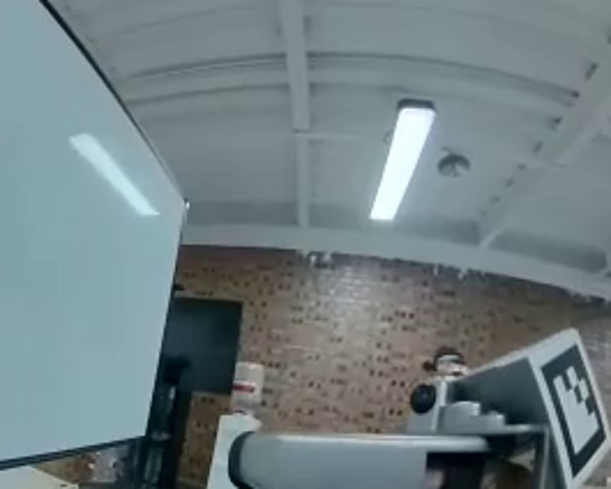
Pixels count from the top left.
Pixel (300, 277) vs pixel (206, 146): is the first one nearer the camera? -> Nope
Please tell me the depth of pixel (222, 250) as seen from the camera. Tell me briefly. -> Measured from the camera, pixel (222, 250) is 3.4 meters away.
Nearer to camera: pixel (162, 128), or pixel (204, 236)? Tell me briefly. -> Between pixel (162, 128) and pixel (204, 236), the lens is nearest to pixel (162, 128).
